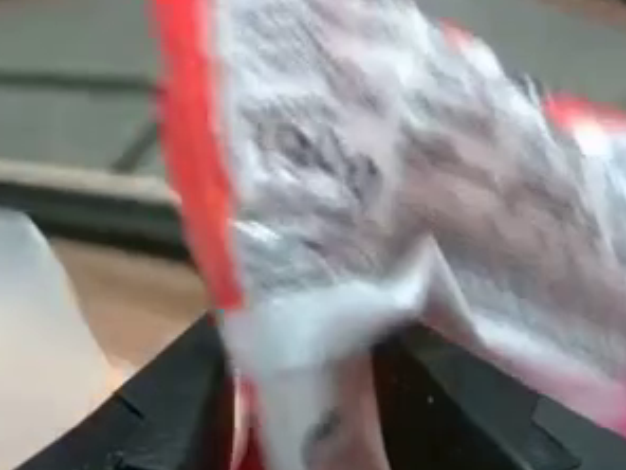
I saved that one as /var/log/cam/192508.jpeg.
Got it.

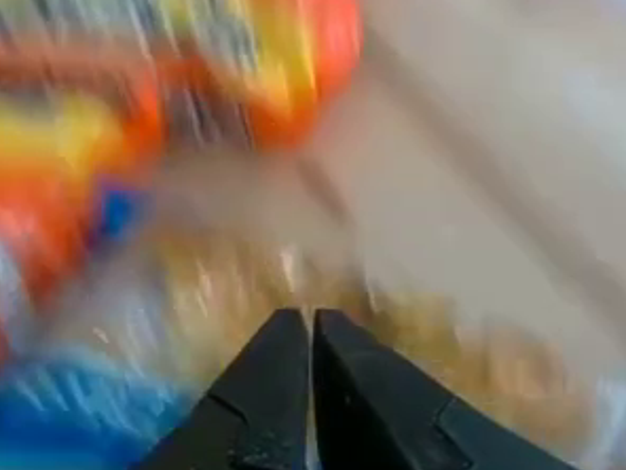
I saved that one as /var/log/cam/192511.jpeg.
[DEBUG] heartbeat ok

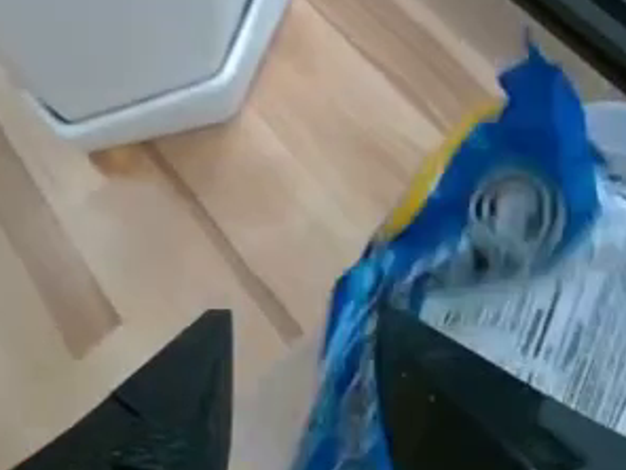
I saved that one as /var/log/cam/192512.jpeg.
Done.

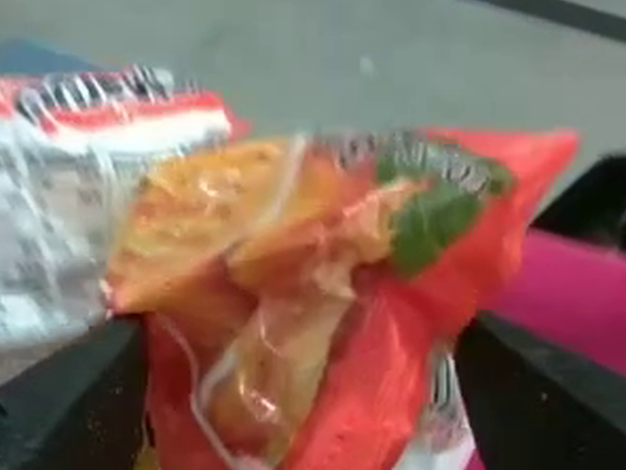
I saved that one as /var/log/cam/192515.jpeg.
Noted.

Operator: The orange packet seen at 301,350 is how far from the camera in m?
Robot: 0.10 m
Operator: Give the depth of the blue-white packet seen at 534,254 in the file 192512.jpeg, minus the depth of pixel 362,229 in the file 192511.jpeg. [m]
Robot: -0.03 m
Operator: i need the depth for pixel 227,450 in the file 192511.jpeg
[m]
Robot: 0.06 m
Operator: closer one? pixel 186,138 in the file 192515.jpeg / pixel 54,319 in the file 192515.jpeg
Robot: Pixel 54,319 in the file 192515.jpeg
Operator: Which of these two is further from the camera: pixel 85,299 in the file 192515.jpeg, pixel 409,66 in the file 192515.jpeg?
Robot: Pixel 409,66 in the file 192515.jpeg
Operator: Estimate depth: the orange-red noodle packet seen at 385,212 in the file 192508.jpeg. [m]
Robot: 0.10 m
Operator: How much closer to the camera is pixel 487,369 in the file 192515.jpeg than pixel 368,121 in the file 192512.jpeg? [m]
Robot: 0.15 m
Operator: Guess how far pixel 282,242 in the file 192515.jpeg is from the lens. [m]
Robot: 0.10 m
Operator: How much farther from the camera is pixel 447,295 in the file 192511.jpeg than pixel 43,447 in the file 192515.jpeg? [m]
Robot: 0.10 m
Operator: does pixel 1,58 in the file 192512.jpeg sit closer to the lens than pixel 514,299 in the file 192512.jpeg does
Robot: No
